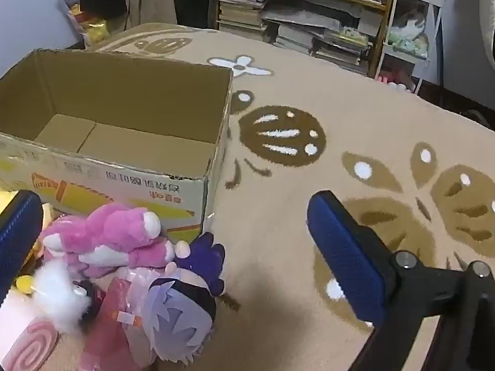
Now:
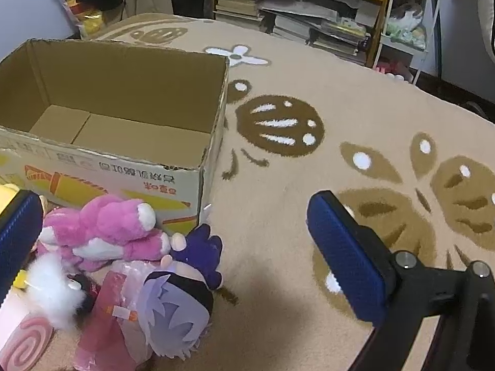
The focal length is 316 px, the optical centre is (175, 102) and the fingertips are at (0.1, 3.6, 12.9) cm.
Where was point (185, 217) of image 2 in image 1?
[189, 225]
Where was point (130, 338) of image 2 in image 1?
[134, 343]
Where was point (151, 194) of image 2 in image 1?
[156, 203]
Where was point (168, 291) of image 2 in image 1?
[173, 297]
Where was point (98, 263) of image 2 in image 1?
[104, 269]
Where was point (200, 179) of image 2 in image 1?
[204, 188]
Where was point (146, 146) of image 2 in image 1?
[151, 155]
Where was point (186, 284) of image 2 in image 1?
[189, 290]
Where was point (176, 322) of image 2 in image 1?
[179, 328]
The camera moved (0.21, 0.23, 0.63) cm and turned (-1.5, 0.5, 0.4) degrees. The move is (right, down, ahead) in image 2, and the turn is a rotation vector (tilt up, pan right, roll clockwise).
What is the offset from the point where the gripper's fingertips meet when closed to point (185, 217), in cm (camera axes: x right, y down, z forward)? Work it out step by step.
In image 1: (189, 225)
Lens distortion: small
With the camera's turn undone = (189, 225) rotated by (1.5, -0.5, -0.4) degrees = (187, 215)
Shift in x = 187 - 185 = 2 px, too small to triangulate
Depth: about 24.7 cm
Right of the camera: about 0.8 cm
Down from the camera: about 9.4 cm
Offset = (right, down, depth) - fingertips = (0.8, 9.4, 24.7) - (0.1, 3.6, 12.9) = (0.7, 5.8, 11.8) cm
Would closing now pinch that exact spot? no
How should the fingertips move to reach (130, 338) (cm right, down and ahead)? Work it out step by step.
In image 1: (134, 343)
Lens distortion: too large to triangulate
Depth: about 18.4 cm
Right of the camera: about -3.4 cm
Down from the camera: about 17.6 cm
Offset = (right, down, depth) - fingertips = (-3.4, 17.6, 18.4) - (0.1, 3.6, 12.9) = (-3.5, 14.0, 5.5) cm
Would closing now pinch that exact spot? no
